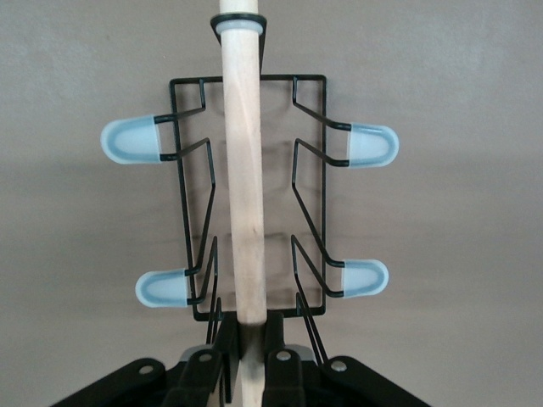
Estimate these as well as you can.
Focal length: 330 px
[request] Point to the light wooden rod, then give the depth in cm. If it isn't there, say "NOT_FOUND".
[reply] x=246, y=170, 12.5 centimeters
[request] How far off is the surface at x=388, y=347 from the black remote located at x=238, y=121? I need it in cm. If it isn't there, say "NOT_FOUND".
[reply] NOT_FOUND
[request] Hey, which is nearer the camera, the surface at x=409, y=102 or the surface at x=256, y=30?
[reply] The surface at x=256, y=30
